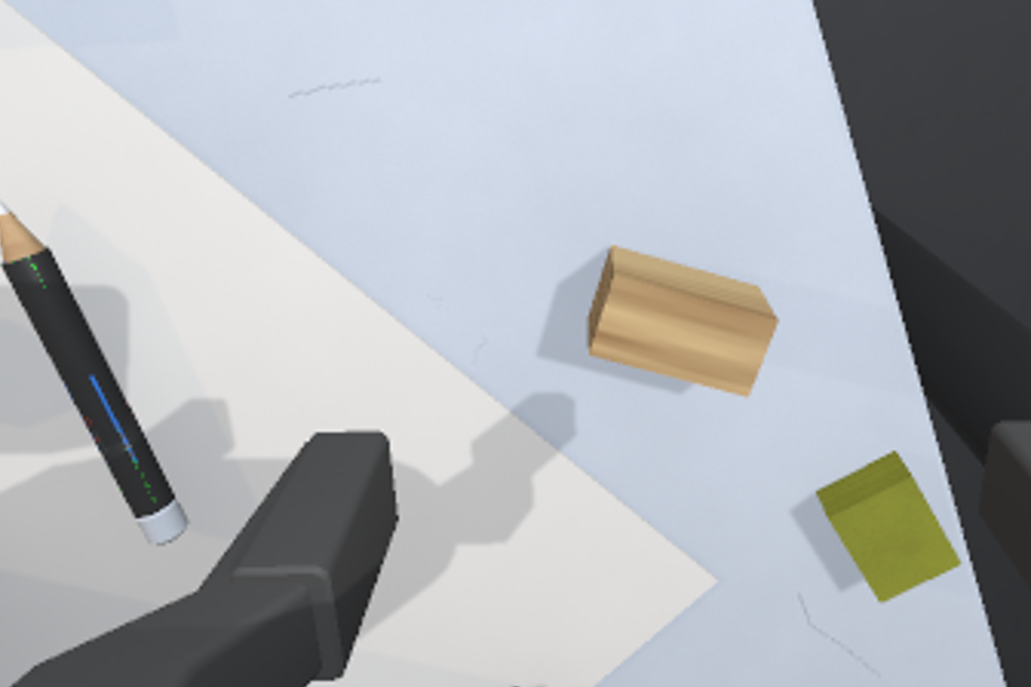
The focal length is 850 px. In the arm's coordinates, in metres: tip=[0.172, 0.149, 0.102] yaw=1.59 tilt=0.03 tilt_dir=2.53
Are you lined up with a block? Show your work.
Block: pixel (679, 323)
Spot straight below the gripper: (636, 232)
Gap right in the image ~ 0.009 m
Gap up in the image ~ -0.014 m
Image right, in the arm's axes = (cos(yaw), sin(yaw)) = (cos(1.59), sin(1.59)) = (-0.019, 1.000)
Image up, in the arm's axes = (-sin(yaw), cos(yaw)) = (-1.000, -0.019)
Move = gap right * image right + gap up * image up = 0.009 * (-0.019, 1.000) + (-0.014) * (-1.000, -0.019) = (0.014, 0.009) m
New position = tip + move = (0.172, 0.149) + (0.014, 0.009) = (0.186, 0.158) m
Distance to move = sqrt(0.014**2 + 0.009**2) = 0.017 m
Lined up (within 0.02 m)? 0.017 < 0.02, so yes
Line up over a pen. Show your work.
Pen: pixel (87, 378)
Spot straight below the gripper: (636, 232)
Gap right in the image ~ -0.134 m
Gap up in the image ~ -0.031 m
Image right, in the arm's axes = (cos(yaw), sin(yaw)) = (cos(1.59), sin(1.59)) = (-0.019, 1.000)
Image up, in the arm's axes = (-sin(yaw), cos(yaw)) = (-1.000, -0.019)
Move = gap right * image right + gap up * image up = -0.134 * (-0.019, 1.000) + (-0.031) * (-1.000, -0.019) = (0.034, -0.133) m
New position = tip + move = (0.172, 0.149) + (0.034, -0.133) = (0.206, 0.016) m
Distance to move = sqrt(0.034**2 + (-0.133)**2) = 0.137 m
Lined up already (within 0.02 m)? 0.137 >= 0.02, so no
